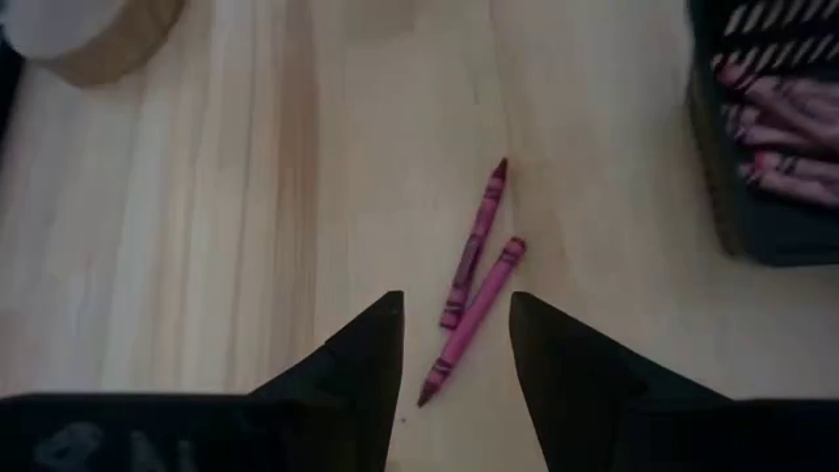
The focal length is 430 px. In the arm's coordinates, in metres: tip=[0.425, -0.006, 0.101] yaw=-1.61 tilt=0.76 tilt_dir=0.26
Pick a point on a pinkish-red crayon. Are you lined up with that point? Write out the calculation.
Pinkish-red crayon: pixel (462, 336)
Spot straight below the gripper: (501, 354)
Gap right in the image ≈ -0.017 m
Gap up in the image ≈ 0.008 m
Image right, in the arm's axes = (cos(yaw), sin(yaw)) = (cos(-1.61), sin(-1.61)) = (-0.039, -0.999)
Image up, in the arm's axes = (-sin(yaw), cos(yaw)) = (0.999, -0.039)
Move = gap right · image right + gap up · image up = -0.017 · (-0.039, -0.999) + 0.008 · (0.999, -0.039) = (0.009, 0.017) m
Goal = tip + move = (0.425, -0.006) + (0.009, 0.017) = (0.434, 0.011) m
Length of the move = √(0.009² + 0.017²) = 0.019 m
Lined up (within 0.02 m)? 0.019 < 0.02, so yes
